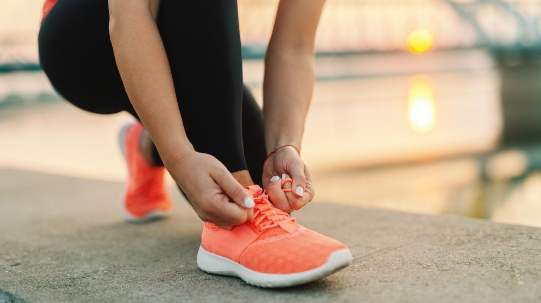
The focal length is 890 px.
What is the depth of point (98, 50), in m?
1.486
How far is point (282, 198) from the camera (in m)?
1.350
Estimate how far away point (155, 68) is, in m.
1.289
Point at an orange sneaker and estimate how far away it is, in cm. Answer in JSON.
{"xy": [270, 248], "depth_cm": 127.3}
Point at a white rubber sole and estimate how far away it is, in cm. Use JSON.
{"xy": [271, 278], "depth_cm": 125.7}
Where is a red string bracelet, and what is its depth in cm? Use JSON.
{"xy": [281, 147], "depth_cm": 145.0}
